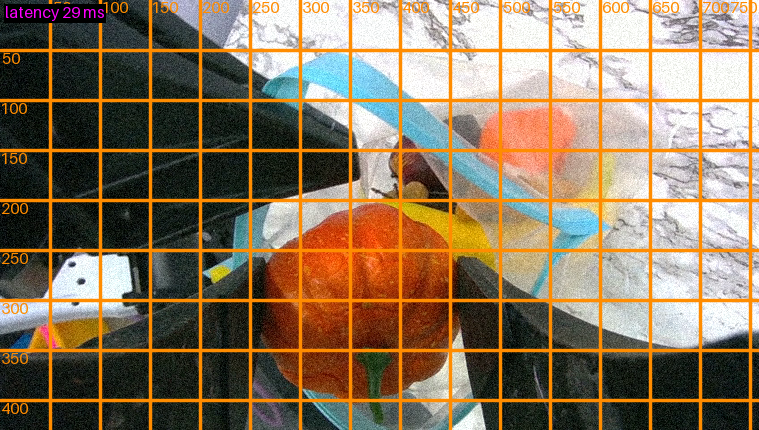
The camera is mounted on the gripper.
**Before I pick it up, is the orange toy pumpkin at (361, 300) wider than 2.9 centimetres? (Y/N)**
Y

